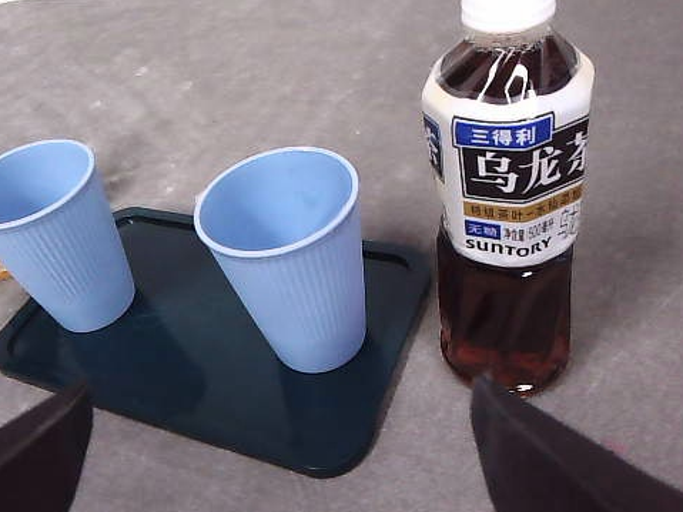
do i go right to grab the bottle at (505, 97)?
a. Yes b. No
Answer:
a. Yes
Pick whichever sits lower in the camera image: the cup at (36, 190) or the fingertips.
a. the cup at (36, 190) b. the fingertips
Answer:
b. the fingertips
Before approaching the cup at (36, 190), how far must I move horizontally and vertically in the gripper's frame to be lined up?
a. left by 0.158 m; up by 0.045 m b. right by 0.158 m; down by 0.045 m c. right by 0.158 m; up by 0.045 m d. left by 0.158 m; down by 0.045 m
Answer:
d. left by 0.158 m; down by 0.045 m
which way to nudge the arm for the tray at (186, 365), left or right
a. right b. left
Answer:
b. left
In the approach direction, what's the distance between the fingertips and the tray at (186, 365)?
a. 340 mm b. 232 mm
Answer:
b. 232 mm
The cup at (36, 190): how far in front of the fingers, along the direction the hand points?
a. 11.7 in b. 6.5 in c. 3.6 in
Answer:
a. 11.7 in
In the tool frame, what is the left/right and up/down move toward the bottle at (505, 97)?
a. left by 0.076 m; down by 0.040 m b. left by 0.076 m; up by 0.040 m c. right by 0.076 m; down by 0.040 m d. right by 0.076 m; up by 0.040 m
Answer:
d. right by 0.076 m; up by 0.040 m
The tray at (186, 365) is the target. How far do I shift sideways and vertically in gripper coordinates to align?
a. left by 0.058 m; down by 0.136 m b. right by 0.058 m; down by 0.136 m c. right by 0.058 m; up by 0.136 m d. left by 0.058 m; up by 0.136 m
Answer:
a. left by 0.058 m; down by 0.136 m
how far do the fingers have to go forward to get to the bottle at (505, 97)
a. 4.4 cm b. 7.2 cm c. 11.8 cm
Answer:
c. 11.8 cm
